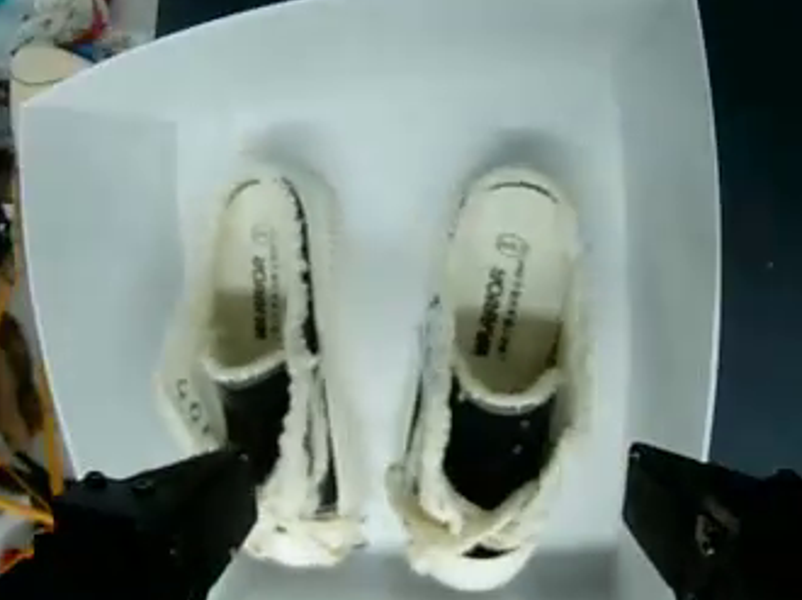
1. I'm wondering whether the shoe at [496, 431] is less wide than 40 mm.
no
2. Estimate the distance between the camera and the shoe at [496, 431]. Roughly is fine.
~241 mm
